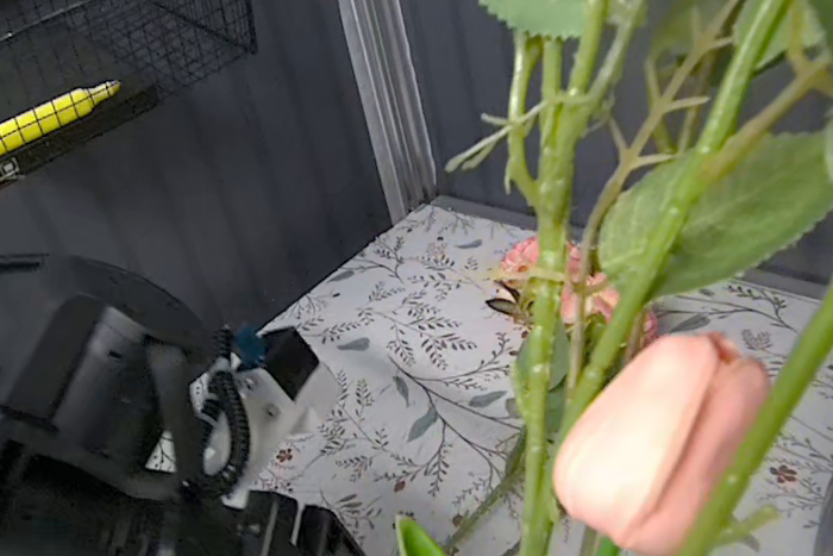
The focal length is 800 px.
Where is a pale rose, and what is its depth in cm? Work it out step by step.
Location: (647, 449)
Opposite edges: (599, 531), (715, 335)
Size in the image = √((715 - 599)² + (531 - 335)²) = 228 px
True size ≈ 4.4 cm
Depth = focal length × true size / size in the image = 800 × 4.4 / 228 = 15.4 cm
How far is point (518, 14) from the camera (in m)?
0.17
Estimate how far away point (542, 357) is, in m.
0.19
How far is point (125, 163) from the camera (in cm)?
74.9
